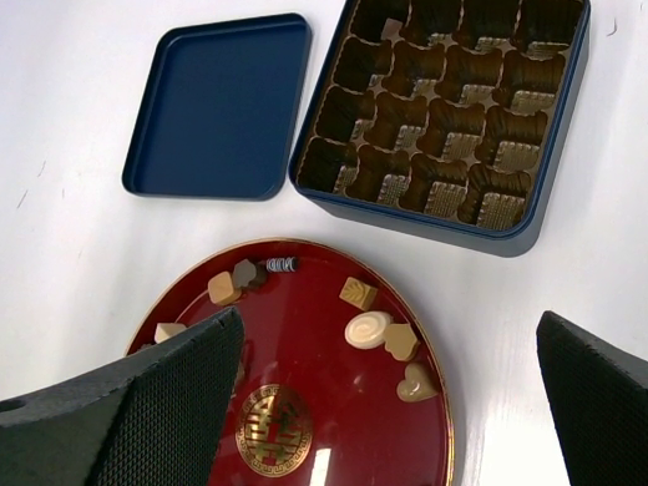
[request] Which is nearer the fingertip pads, the lid at pixel (218, 107) or the red plate at pixel (376, 450)?
(A) the lid
(B) the red plate
[reply] B
[request] how far forward must the claw go to be level with the blue tin at pixel (440, 111)
(A) 24.4 cm
(B) 12.2 cm
[reply] A
[request] How far apart sideways are the gripper tips and the blue tin at pixel (440, 111), and in what direction?
(A) 3.5 cm to the right
(B) 3.5 cm to the left
[reply] A
